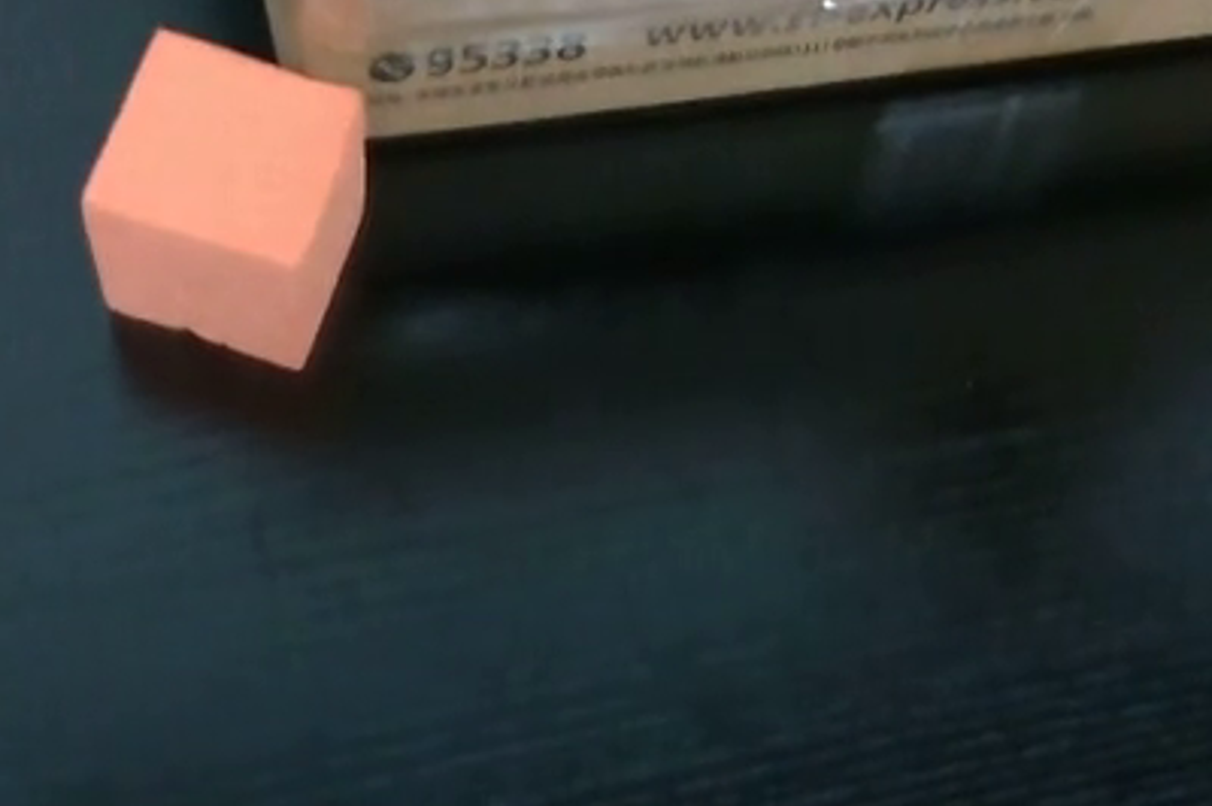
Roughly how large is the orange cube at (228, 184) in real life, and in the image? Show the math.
Physical size ≈ 4.9 cm
Opposite edges: (182, 327), (268, 65)
Apparent size = √((268 - 182)² + (327 - 65)²) = 276 px
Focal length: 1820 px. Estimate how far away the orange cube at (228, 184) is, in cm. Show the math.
Distance from the camera = focal length × physical size / apparent size = 1820 × 4.9 / 276 = 32.3 cm
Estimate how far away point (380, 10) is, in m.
0.32
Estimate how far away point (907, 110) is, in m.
0.38
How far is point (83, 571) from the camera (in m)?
0.32
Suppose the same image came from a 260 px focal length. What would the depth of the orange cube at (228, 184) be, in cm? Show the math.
Distance from the camera = focal length × physical size / apparent size = 260 × 4.9 / 276 = 4.6 cm
